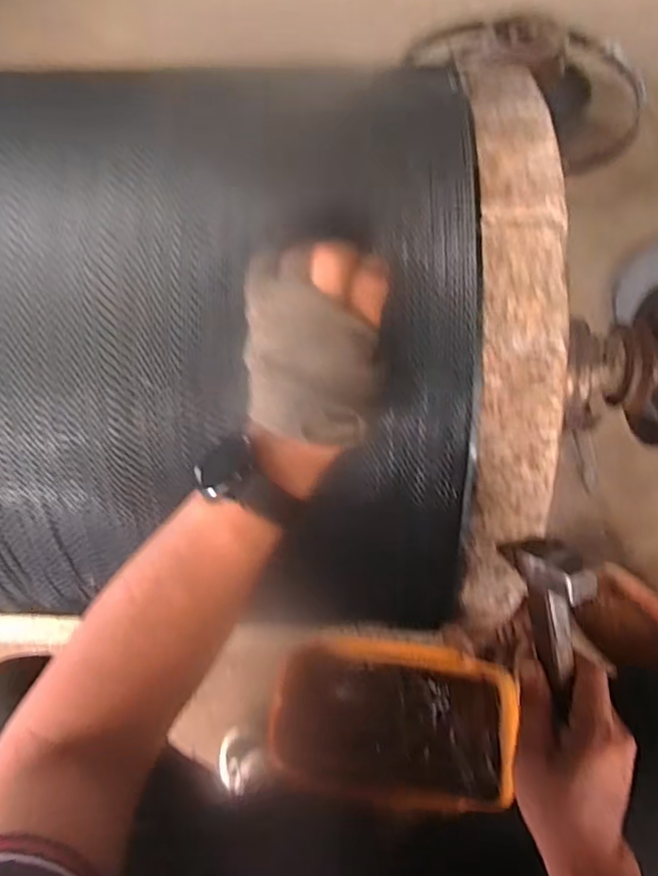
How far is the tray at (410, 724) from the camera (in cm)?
56.5
